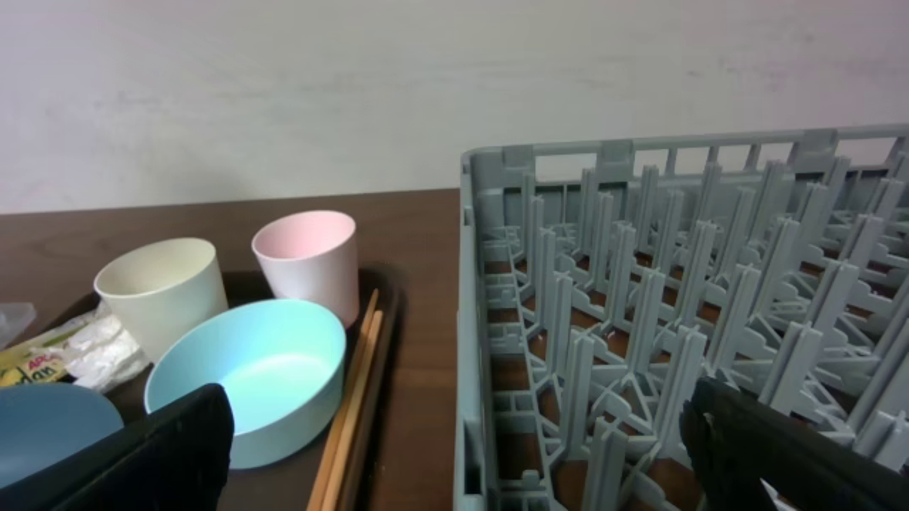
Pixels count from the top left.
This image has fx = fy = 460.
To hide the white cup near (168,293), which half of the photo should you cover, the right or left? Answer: left
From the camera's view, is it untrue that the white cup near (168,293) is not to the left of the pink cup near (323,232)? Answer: yes
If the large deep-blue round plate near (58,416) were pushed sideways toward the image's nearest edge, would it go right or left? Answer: left
